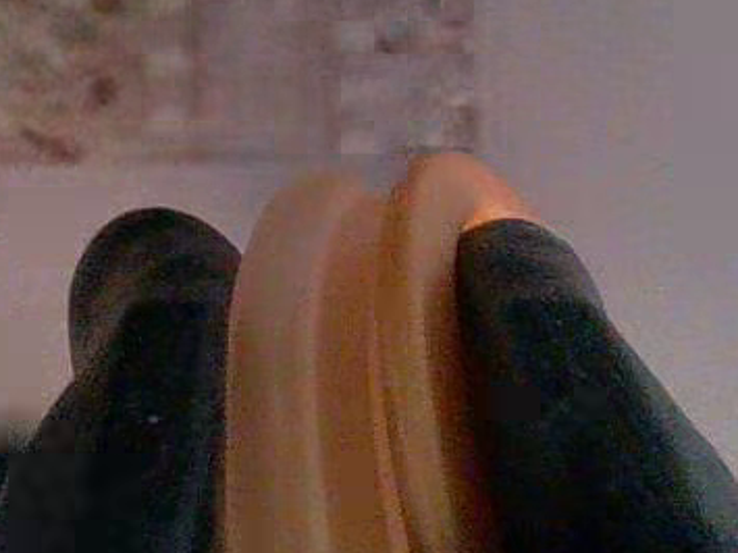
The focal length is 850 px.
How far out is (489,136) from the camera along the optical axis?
0.752 metres

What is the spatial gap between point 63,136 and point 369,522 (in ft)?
2.125

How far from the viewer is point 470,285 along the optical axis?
0.262 ft

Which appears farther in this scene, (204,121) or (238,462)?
(204,121)

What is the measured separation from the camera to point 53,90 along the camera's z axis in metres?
0.646

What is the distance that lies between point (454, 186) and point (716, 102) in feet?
1.536

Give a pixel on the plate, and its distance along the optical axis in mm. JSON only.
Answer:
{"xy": [350, 429], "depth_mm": 69}

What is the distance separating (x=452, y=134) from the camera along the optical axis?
76.9 cm

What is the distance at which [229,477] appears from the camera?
67 mm

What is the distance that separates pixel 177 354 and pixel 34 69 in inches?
25.48

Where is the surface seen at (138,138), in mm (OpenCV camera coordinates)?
(-189, -112, 671)

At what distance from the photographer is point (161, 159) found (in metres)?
0.678

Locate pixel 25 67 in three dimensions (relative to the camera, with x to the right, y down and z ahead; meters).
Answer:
(-0.272, -0.165, 0.638)

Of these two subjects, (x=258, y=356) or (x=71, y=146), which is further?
(x=71, y=146)

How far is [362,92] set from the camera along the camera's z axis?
2.423 ft

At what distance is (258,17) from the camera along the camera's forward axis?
70.2 centimetres
